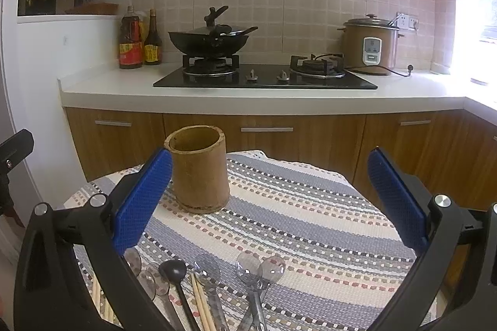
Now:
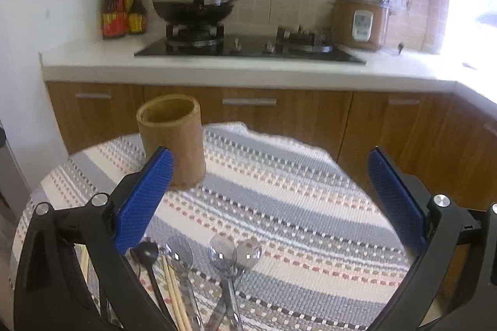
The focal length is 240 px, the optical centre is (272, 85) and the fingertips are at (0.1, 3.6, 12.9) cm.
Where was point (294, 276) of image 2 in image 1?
[316, 288]
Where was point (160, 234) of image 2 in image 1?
[187, 253]
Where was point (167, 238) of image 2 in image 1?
[194, 257]
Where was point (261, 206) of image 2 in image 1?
[283, 225]
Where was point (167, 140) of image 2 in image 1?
[193, 166]
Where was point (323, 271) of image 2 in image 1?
[344, 282]
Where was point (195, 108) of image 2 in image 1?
[220, 137]
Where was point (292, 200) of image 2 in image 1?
[312, 219]
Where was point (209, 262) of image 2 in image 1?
[236, 278]
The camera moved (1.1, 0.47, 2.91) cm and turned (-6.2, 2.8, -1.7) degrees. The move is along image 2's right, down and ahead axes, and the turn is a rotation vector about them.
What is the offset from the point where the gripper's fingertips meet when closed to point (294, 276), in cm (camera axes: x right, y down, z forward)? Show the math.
Same point in image 1: (316, 288)
Lens distortion: too large to triangulate
Depth ≈ 21.7 cm
Right of the camera ≈ 2.6 cm
Down from the camera ≈ 22.8 cm
From the fingertips = (right, down, depth) - fingertips = (2.6, 22.8, 21.7) - (0.1, 3.6, 12.9) = (2.5, 19.2, 8.8) cm
Between the fingers? no
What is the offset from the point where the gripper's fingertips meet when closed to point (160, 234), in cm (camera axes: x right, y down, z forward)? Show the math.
Same point in image 1: (187, 253)
Lens distortion: too large to triangulate
Depth ≈ 25.0 cm
Right of the camera ≈ -15.0 cm
Down from the camera ≈ 20.1 cm
From the fingertips = (right, down, depth) - fingertips = (-15.0, 20.1, 25.0) - (0.1, 3.6, 12.9) = (-15.1, 16.5, 12.1) cm
Between the fingers? no
